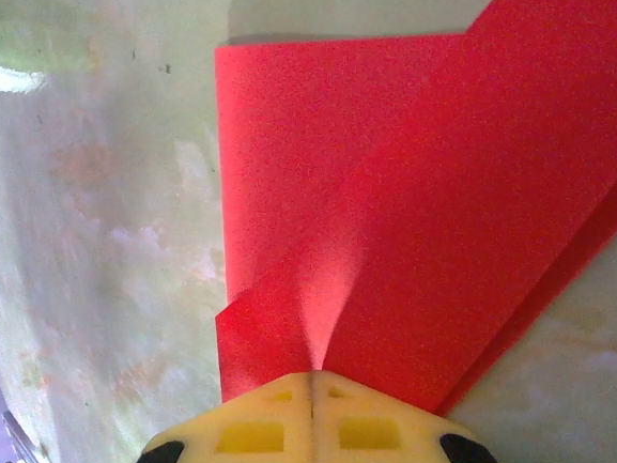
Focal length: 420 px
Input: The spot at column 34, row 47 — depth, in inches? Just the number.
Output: 6.2
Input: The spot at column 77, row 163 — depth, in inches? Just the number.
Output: 6.2
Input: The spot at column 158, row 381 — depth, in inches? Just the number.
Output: 6.3
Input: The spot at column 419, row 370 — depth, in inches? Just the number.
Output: 2.8
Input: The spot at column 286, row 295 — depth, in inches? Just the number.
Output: 3.5
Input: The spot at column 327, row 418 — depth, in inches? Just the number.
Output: 2.7
